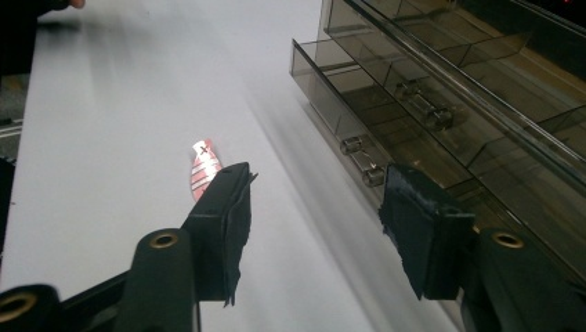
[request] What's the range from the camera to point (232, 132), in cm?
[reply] 25.6 cm
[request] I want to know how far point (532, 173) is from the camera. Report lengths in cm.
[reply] 12.1 cm
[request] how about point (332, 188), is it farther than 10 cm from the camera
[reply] yes
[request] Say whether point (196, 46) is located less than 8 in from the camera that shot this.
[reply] no
